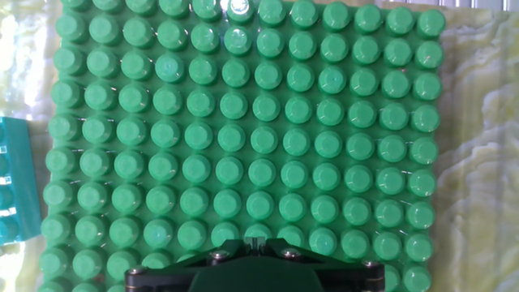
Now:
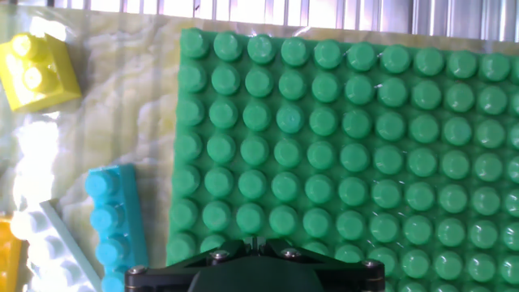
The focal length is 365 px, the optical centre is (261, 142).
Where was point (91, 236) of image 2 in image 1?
out of view
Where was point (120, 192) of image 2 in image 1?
[5, 142]
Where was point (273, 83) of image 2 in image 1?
[153, 34]
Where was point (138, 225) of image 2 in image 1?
[27, 180]
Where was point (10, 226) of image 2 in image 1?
out of view
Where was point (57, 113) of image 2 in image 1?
out of view
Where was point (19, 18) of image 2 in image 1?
out of view
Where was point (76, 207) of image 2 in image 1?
out of view
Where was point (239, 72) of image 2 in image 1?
[120, 23]
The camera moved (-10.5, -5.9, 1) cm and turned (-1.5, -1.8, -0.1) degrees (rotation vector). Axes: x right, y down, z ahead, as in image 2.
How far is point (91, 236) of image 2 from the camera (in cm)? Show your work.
Match in image 1: out of view, so can't triangulate
Depth ~ 40.3 cm
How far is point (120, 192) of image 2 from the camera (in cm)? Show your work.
Match in image 1: (5, 142)
Lens distortion: small
Without the rotation = (5, 142) rotated by (1.5, 1.8, 0.1) degrees = (22, 132)
Shift in x = 22 - 120 = -98 px
Pixels from centre = 22 - 261 = -239 px
Depth = (focal length * move right - pixels from centre * move ahead) / shift = (365 * (-10.5) - (-239) * 1) / (-98) = (-3832.5 - (-239)) / (-98) = -3593.5 / (-98) = 36.7 cm
